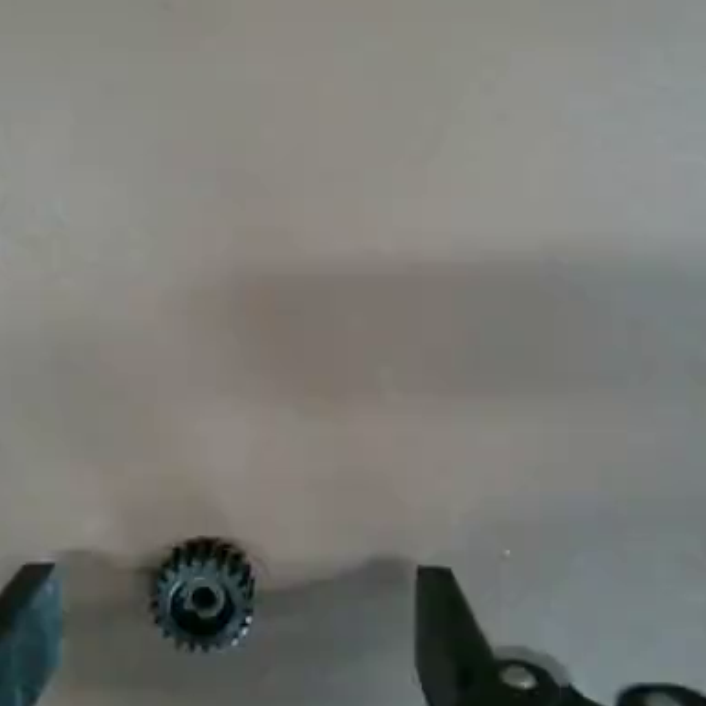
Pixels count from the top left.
Find the gripper-frame vertical offset from the pointing axis to the gear at column 204, row 584. [cm] I'd say 0.4 centimeters up.
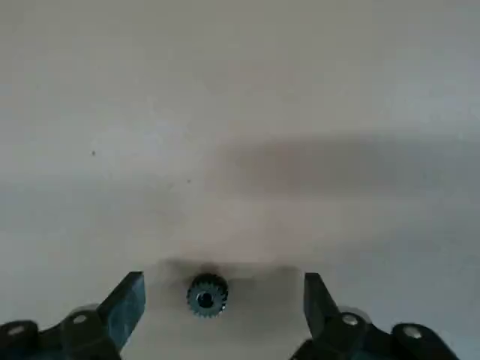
Find the gripper-frame vertical offset from the pointing axis to the gear at column 207, row 294. [cm] I'd say 1.0 centimeters down.
